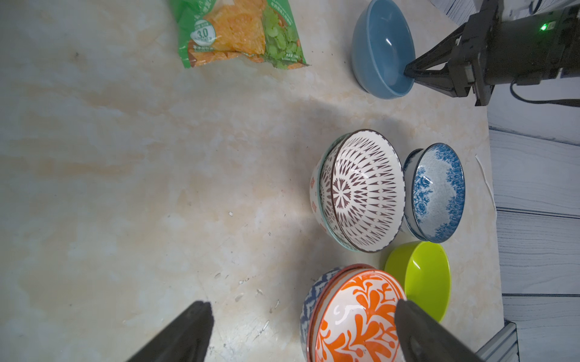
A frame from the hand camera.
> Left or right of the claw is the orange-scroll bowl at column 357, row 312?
right
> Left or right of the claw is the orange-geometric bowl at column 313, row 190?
right
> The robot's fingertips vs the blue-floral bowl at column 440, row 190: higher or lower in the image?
lower
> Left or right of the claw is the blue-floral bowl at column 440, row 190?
right
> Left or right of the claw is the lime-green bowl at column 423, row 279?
right
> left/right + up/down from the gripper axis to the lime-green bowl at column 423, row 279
0.195m right, then 0.167m down
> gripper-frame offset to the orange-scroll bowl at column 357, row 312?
0.072m right, then 0.137m down, then 0.085m forward
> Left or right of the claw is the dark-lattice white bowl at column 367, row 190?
right
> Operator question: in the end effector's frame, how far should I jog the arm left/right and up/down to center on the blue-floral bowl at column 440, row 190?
0.208m right, then 0.046m down
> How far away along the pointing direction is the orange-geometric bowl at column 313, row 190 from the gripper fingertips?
approximately 0.114m
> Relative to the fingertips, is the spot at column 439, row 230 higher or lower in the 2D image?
higher
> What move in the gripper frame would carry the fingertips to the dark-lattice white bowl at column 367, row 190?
0.090m right, then 0.028m down, then 0.160m forward
